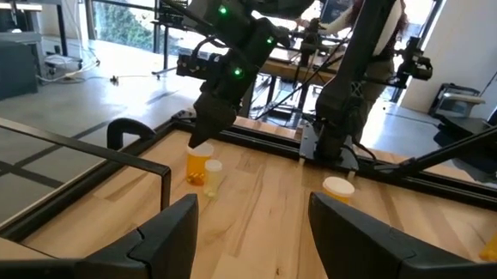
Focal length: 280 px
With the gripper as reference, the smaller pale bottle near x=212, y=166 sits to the left.
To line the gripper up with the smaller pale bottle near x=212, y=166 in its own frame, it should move 3.5 cm to the left and 10.7 cm down.
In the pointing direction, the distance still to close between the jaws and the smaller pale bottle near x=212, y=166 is 30.6 cm.
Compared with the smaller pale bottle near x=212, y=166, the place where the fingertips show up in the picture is lower.
